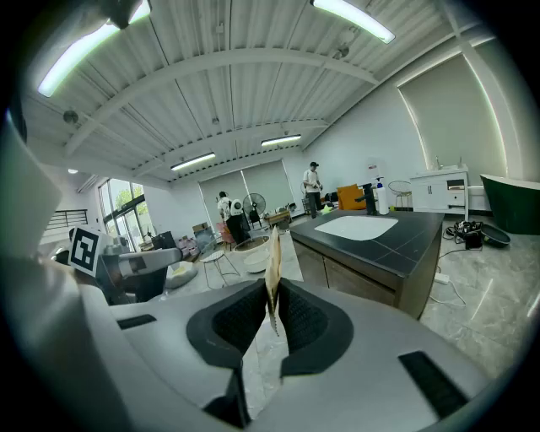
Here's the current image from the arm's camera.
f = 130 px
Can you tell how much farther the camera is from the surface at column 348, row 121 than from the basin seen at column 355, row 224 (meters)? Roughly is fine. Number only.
2.0
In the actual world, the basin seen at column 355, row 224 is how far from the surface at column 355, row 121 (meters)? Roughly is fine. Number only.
3.5
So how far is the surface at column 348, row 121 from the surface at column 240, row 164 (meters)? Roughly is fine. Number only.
4.0
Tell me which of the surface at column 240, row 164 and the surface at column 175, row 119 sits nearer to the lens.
surface at column 175, row 119
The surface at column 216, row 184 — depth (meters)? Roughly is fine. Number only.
4.7
